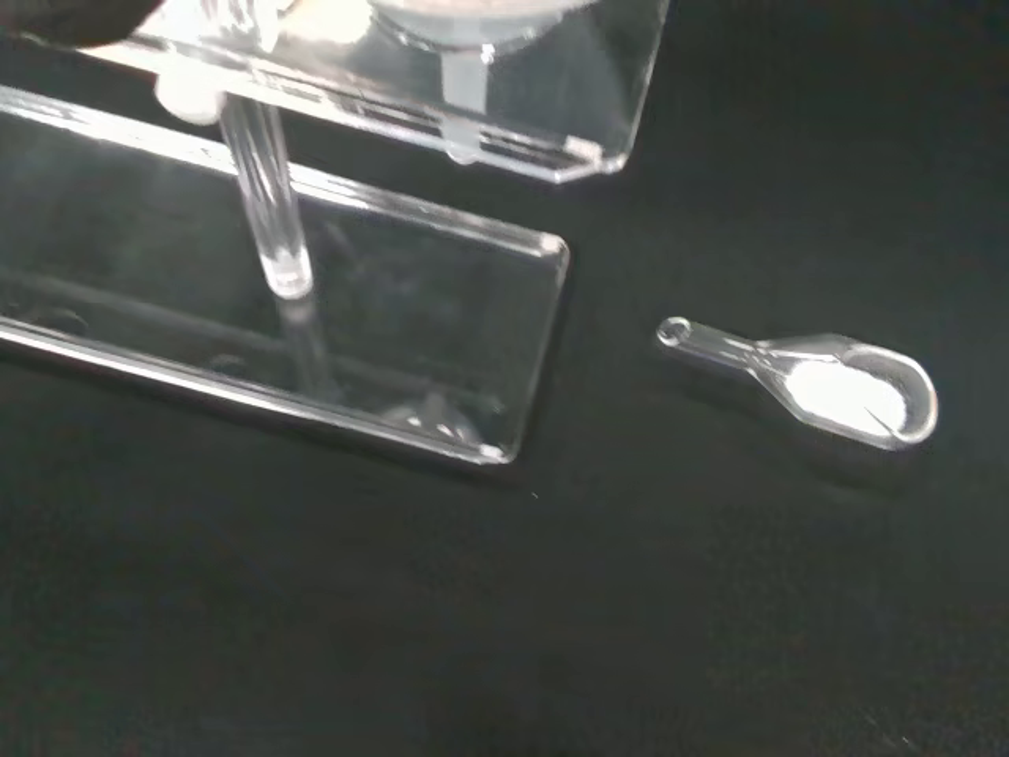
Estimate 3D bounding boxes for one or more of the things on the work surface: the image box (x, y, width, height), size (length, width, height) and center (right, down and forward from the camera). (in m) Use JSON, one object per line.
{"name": "glass weighing scoop", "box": [657, 317, 281, 134], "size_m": [0.104, 0.033, 0.018], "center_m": [0.110, 0.000, 0.365]}

